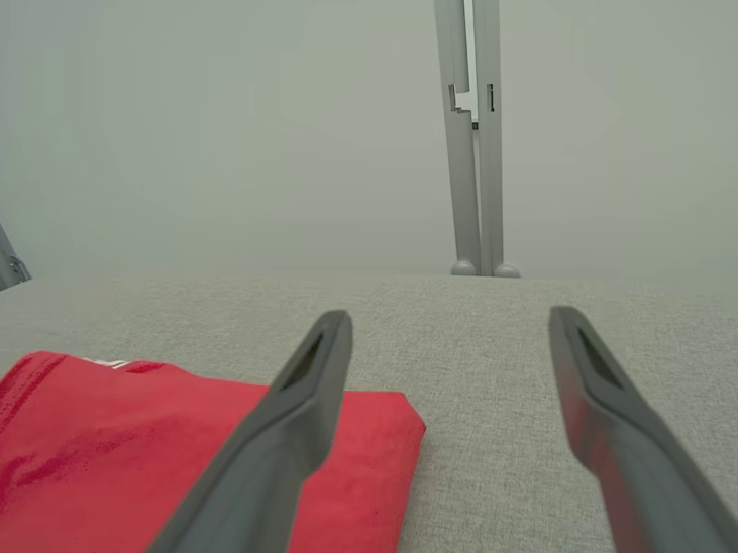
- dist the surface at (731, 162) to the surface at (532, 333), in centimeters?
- 44.5 centimeters.
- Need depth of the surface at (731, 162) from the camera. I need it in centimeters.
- 57.7 centimeters.
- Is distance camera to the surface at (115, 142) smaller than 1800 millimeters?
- Yes.
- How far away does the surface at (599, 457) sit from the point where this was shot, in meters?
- 0.077 meters.
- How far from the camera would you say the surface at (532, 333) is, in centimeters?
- 35.7 centimeters.
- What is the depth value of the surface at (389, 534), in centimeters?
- 21.3 centimeters.
